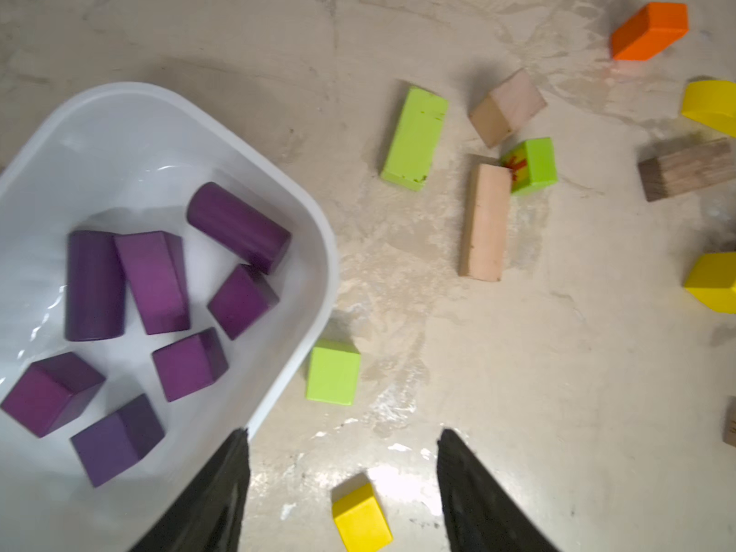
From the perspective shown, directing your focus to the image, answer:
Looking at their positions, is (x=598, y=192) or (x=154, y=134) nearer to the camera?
(x=154, y=134)

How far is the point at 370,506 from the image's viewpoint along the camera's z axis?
20.1 centimetres

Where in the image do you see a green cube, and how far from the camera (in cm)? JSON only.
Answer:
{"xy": [331, 373], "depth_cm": 18.4}

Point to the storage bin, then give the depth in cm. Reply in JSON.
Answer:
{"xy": [107, 95], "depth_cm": 13.5}

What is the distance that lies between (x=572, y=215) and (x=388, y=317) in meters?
0.155

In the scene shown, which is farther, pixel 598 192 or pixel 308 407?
pixel 598 192

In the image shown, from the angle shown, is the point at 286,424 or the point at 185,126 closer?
the point at 185,126

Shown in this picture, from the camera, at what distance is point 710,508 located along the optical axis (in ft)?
0.823

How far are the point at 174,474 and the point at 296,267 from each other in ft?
0.482

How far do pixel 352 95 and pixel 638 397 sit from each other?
294 mm

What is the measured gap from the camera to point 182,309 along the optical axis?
185 millimetres

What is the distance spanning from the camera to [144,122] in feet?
0.508

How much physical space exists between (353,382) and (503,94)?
19.7 centimetres

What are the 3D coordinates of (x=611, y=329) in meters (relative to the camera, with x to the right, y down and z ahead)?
(0.178, 0.037, 0.243)

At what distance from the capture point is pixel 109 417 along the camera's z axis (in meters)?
0.161

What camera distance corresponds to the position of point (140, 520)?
7.31 inches

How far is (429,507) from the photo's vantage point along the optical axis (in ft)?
0.725

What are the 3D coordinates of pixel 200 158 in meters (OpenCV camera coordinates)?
(-0.109, -0.071, 0.191)

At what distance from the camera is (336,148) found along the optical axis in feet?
0.712
